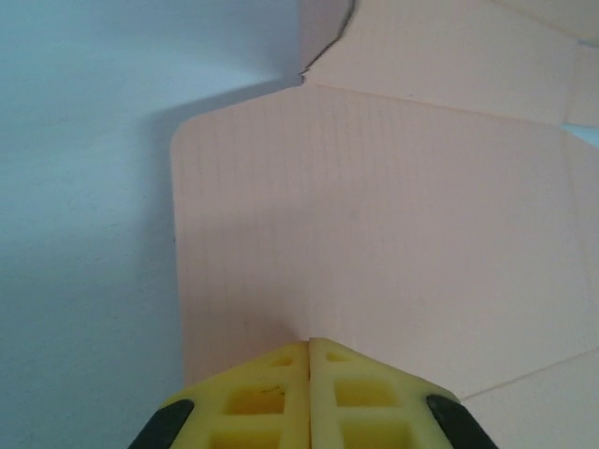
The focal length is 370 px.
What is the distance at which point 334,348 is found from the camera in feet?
0.275

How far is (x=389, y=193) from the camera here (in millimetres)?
126

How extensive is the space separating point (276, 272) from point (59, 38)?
0.085m

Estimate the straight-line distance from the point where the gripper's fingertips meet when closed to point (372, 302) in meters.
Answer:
0.034

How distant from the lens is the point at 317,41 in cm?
12.5

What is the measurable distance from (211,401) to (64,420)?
47 mm

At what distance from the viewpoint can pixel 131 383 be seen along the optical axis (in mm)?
91

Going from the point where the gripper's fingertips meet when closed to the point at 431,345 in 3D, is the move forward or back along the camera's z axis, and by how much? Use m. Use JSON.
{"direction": "forward", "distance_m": 0.032}

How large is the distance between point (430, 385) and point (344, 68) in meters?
0.104

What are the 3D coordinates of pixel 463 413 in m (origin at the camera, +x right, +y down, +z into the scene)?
(0.027, 0.030, 0.058)

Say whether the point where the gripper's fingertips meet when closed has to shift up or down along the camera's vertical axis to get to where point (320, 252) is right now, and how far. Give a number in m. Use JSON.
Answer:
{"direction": "up", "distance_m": 0.026}

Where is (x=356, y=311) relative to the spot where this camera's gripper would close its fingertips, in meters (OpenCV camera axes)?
(0.017, -0.007, 0.021)

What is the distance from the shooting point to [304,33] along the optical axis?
4.86 inches

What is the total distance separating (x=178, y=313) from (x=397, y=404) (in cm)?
6.0

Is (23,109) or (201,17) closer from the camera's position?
(23,109)

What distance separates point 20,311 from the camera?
3.33 inches

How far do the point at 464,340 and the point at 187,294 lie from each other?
98 mm

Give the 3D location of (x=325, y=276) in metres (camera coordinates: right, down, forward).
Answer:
(0.009, 0.016, 0.112)

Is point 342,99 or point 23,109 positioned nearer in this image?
point 23,109

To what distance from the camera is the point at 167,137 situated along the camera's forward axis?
0.103m

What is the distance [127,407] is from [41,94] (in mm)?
82

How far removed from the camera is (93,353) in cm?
8.9

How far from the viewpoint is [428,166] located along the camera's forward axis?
13.4 centimetres

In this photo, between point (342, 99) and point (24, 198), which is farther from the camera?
point (342, 99)

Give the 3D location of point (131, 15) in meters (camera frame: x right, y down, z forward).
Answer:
(-0.047, -0.059, 0.103)
